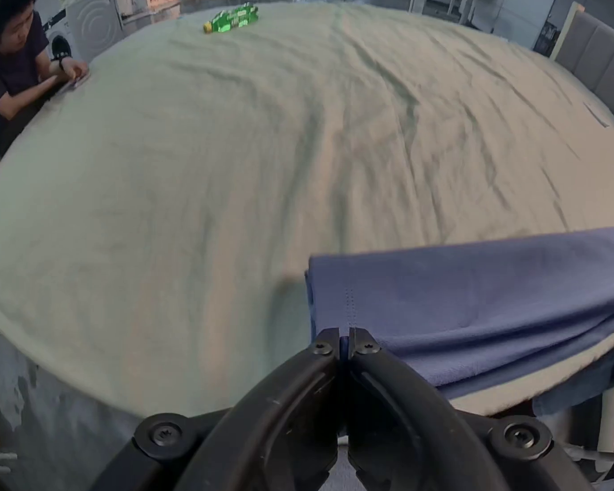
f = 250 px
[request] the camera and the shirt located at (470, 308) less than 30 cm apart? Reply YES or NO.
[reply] YES
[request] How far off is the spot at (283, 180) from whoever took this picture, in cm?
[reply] 22 cm
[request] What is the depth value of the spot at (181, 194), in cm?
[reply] 21 cm
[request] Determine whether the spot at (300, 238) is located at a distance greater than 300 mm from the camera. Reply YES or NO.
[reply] NO
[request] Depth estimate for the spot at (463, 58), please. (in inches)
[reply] 15 in
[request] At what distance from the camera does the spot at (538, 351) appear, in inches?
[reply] 5 in
